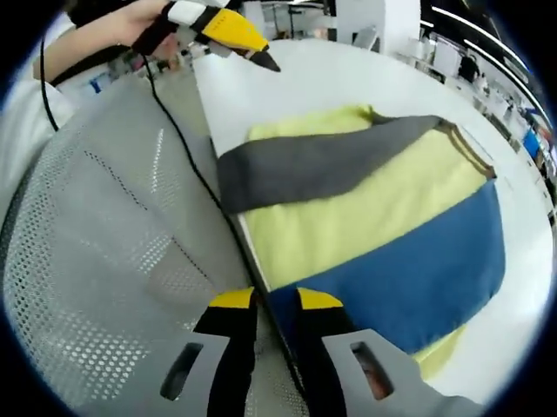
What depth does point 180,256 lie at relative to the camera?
5.97 inches

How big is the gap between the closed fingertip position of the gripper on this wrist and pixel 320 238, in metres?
0.044

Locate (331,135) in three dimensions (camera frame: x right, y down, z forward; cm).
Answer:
(6.7, -8.7, 20.2)

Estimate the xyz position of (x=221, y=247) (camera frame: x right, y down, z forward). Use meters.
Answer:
(-0.048, 0.035, 0.159)

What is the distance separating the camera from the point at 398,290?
4.36 inches

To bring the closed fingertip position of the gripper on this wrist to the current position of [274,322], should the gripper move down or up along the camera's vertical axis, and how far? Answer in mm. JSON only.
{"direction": "down", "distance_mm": 31}

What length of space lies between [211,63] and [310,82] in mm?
683

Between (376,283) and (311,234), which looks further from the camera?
(311,234)

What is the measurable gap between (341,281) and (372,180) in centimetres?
11.0

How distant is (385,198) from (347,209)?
0.147 feet

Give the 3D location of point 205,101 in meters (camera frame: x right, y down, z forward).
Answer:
(-0.152, -0.237, 0.335)

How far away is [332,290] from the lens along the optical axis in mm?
121

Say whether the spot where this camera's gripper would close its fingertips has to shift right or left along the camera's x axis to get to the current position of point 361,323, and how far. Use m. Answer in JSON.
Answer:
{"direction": "right", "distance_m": 0.050}

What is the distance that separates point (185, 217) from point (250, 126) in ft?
0.515

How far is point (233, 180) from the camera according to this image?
0.181m

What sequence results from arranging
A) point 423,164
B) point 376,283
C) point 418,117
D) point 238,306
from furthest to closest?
point 418,117
point 423,164
point 376,283
point 238,306

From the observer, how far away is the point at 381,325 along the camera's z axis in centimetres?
9.8

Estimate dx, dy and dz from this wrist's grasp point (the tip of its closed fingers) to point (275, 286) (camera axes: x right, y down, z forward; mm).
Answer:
(-11, 2, 0)

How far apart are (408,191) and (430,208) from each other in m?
0.032

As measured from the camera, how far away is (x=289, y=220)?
156 mm

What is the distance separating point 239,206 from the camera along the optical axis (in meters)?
0.165

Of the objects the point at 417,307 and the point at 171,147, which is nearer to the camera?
the point at 417,307

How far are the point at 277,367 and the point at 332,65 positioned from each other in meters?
0.716

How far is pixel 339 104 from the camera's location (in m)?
0.271

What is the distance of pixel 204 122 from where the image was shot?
10.80 inches

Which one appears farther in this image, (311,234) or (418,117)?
(418,117)

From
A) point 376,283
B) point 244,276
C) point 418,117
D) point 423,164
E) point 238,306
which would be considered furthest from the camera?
point 418,117
